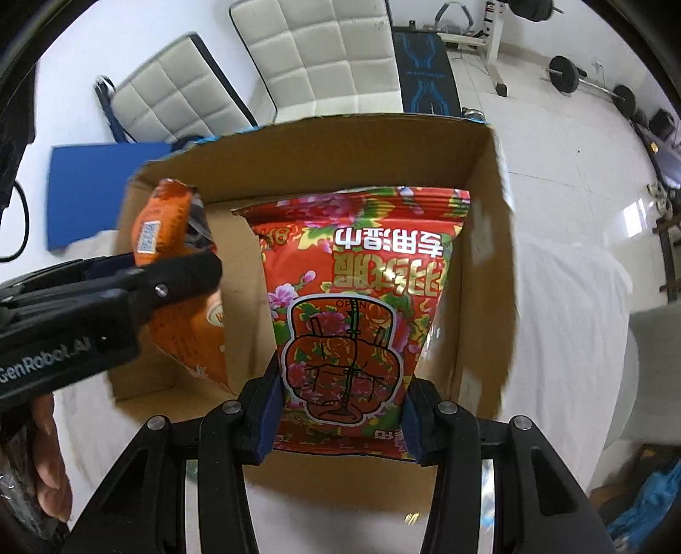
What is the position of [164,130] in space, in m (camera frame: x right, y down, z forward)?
(-0.508, -0.444, 0.511)

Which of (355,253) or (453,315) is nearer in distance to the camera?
(355,253)

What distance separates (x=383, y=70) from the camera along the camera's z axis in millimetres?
488

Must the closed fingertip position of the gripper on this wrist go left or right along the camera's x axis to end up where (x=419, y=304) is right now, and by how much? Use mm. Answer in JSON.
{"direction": "right", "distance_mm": 20}

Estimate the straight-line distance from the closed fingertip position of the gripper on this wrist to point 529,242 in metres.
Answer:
0.228

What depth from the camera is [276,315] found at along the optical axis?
0.258ft

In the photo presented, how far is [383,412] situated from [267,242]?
0.228 feet

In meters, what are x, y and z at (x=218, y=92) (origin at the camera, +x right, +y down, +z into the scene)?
(-0.324, -0.502, 0.479)

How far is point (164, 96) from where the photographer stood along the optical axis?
0.415 metres

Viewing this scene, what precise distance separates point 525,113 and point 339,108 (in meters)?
1.039

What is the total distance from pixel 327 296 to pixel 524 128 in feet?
4.505

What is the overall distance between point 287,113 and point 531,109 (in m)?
1.233

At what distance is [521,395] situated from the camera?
204 millimetres

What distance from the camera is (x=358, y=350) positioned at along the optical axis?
77mm

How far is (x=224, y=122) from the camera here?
57.1cm

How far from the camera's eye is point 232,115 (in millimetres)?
559

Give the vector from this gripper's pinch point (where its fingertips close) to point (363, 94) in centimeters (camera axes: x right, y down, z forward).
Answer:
(5.3, -56.0, 44.3)

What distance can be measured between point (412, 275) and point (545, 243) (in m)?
0.251

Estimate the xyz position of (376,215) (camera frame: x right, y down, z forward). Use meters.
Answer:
(0.009, -0.020, 0.071)

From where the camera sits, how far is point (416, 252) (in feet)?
0.226

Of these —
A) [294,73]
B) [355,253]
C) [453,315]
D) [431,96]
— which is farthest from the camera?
[431,96]

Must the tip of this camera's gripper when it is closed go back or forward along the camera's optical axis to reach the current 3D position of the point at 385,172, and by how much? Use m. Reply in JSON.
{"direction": "forward", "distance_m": 0.053}

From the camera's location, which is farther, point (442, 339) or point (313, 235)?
point (442, 339)

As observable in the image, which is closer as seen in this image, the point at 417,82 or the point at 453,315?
the point at 453,315

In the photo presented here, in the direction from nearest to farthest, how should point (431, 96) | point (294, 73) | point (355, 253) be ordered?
point (355, 253) < point (294, 73) < point (431, 96)

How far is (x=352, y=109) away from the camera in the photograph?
0.575 meters

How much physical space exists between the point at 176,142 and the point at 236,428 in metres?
0.793
